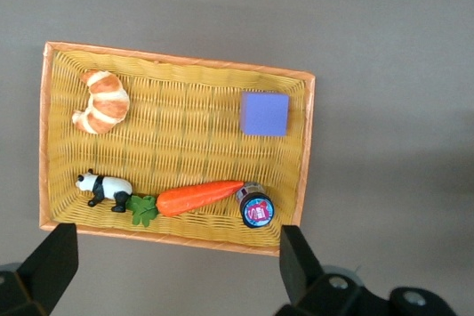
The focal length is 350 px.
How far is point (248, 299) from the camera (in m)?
0.60
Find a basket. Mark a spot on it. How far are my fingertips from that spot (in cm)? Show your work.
Where the fingertips would meet: pixel (178, 245), depth ≈ 16.4 cm
Basket: pixel (180, 137), depth ≈ 56.5 cm
Ahead = object depth − fingertip depth = 56.5 − 16.4 = 40.1 cm
Right of the fingertips ≈ -2.1 cm
Down from the fingertips ≈ -2.6 cm
Total distance = √(ahead² + right² + down²) = √(40.1² + (-2.1)² + (-2.6)²) = 40.2 cm
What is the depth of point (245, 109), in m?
0.50
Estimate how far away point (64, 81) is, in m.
0.53
